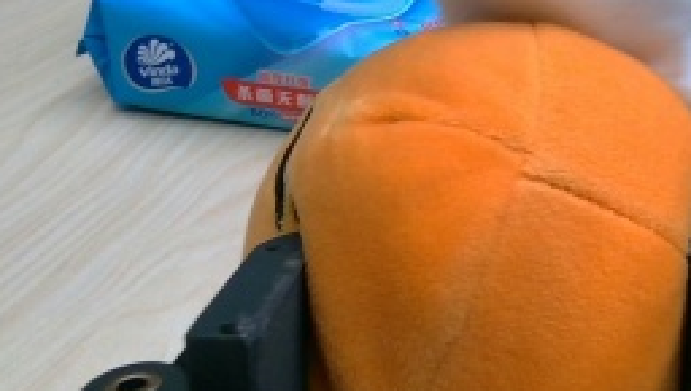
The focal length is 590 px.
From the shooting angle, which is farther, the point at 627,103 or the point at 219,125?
the point at 219,125

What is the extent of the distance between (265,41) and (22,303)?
0.489 ft

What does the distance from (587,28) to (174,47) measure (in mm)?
233

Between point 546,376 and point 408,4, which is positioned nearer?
point 546,376

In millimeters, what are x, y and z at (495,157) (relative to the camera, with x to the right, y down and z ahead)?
(19, -5, 74)

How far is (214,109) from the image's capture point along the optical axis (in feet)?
1.024

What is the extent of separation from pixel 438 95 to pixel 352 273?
0.088 feet

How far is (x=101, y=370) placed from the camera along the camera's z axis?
205 millimetres

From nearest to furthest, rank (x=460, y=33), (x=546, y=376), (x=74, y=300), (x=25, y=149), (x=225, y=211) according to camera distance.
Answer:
1. (x=546, y=376)
2. (x=460, y=33)
3. (x=74, y=300)
4. (x=225, y=211)
5. (x=25, y=149)

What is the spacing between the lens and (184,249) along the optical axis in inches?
9.85

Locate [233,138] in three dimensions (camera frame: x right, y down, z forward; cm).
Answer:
(-5.5, -2.8, 31.3)

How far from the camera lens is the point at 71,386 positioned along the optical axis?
0.200 meters

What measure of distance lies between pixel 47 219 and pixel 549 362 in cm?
24.4

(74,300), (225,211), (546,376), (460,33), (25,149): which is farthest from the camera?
(25,149)

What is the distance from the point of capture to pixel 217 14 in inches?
11.42

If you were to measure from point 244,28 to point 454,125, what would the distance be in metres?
0.230

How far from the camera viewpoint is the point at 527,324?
7.0 cm

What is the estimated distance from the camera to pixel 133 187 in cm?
28.1

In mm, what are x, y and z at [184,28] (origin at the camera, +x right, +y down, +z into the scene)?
(-73, -78, 292)

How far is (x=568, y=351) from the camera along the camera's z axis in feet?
0.227

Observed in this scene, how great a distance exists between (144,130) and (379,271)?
26.5 centimetres

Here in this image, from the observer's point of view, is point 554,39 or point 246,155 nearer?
point 554,39

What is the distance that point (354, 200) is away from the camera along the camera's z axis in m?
0.079
